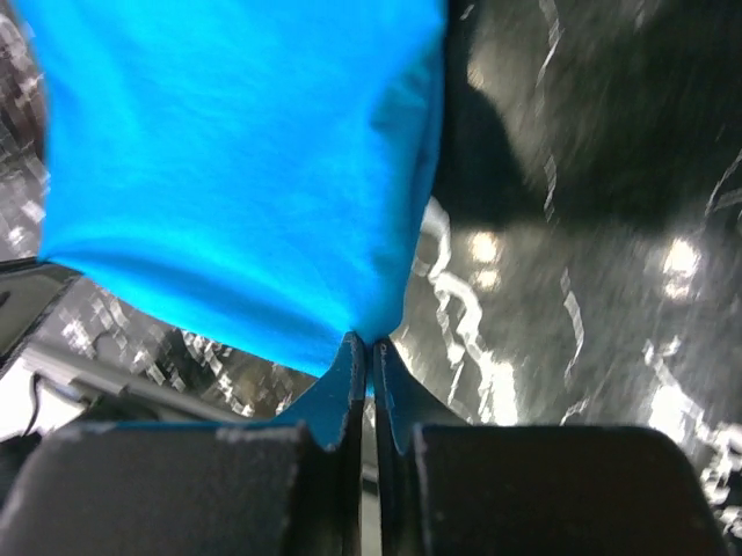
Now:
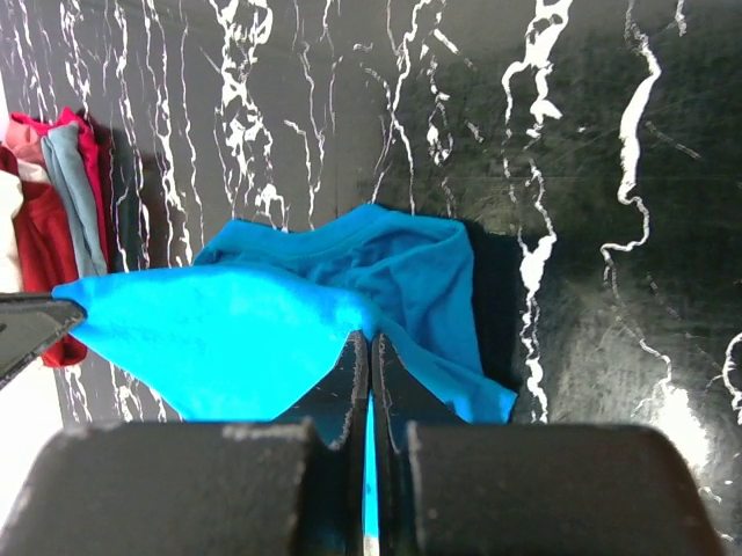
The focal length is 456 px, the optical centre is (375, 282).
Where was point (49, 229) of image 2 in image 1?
out of view
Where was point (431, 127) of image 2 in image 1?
out of view
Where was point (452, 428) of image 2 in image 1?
on the gripper
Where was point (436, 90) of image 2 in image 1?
out of view
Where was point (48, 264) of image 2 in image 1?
out of view
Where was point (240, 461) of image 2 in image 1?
on the gripper
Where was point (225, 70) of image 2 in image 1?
out of view
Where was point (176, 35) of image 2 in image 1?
out of view
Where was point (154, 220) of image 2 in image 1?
out of view
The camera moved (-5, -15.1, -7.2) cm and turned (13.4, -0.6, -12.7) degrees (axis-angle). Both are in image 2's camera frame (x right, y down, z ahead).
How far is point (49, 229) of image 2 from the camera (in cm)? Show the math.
Match in image 1: out of view, so can't triangulate
Depth: about 44.4 cm
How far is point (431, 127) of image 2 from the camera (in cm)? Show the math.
Match in image 1: out of view, so can't triangulate
Depth: about 23.5 cm
